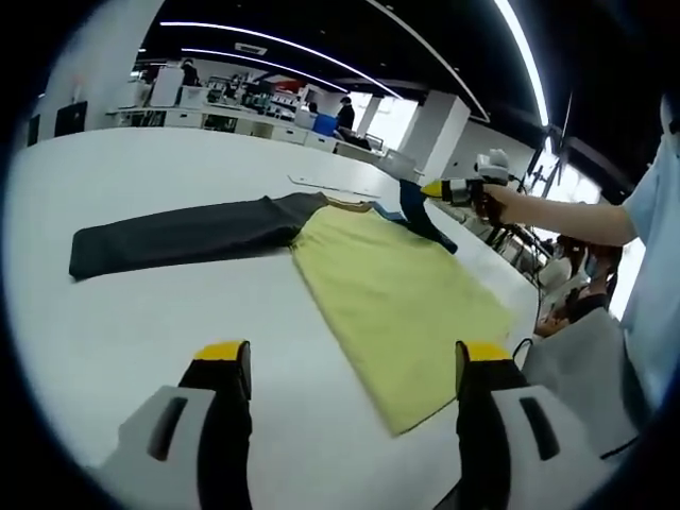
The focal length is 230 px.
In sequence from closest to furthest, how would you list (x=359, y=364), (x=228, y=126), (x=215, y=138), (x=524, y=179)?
(x=359, y=364)
(x=215, y=138)
(x=524, y=179)
(x=228, y=126)

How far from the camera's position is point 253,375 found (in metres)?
0.129

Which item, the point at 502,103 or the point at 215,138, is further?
the point at 502,103

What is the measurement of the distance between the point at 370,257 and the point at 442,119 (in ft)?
15.201

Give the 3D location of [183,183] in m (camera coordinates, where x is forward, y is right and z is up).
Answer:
(0.302, -0.296, 0.115)

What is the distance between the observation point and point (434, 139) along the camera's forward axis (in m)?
3.905

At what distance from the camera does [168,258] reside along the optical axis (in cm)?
17.1

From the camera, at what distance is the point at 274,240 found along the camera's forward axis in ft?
0.872

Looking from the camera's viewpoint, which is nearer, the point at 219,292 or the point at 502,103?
the point at 219,292

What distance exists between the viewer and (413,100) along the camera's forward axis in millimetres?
4865

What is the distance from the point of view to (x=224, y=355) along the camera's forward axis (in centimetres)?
8.5

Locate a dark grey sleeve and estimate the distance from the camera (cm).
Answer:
[175,239], 19.6 cm

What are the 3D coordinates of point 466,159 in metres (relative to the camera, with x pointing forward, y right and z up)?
(4.513, 2.762, 2.105)

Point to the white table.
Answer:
[138,319]

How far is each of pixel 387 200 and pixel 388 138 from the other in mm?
5556

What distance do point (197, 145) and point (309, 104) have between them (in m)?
4.511

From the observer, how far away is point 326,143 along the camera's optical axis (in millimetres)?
2430

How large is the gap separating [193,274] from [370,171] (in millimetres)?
1019

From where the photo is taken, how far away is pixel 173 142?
0.464 metres
